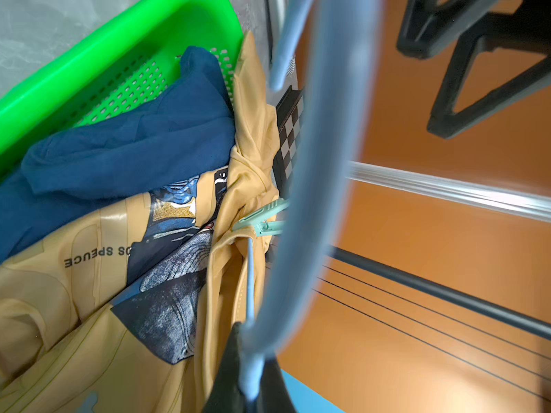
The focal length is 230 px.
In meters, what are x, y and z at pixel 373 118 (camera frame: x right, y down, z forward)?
(0.269, -0.230, 0.679)

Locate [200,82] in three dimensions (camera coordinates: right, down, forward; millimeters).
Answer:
(-79, -120, 231)

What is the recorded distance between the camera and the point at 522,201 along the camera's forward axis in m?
0.675

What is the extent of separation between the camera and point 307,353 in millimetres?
604

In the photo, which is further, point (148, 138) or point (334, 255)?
point (334, 255)

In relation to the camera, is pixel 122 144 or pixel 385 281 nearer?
pixel 122 144

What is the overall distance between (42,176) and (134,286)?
89 mm

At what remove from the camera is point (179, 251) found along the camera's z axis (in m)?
0.185

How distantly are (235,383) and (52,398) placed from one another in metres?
0.131

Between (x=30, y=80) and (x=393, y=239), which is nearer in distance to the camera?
(x=30, y=80)

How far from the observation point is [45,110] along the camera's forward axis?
4.42 inches

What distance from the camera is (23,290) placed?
12.5 centimetres

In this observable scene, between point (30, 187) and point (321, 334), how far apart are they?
64.3 cm

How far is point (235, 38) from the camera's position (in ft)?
0.775

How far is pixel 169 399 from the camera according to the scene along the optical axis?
5.27 inches

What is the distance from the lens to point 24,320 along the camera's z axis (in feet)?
0.424

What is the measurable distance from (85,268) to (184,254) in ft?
0.220
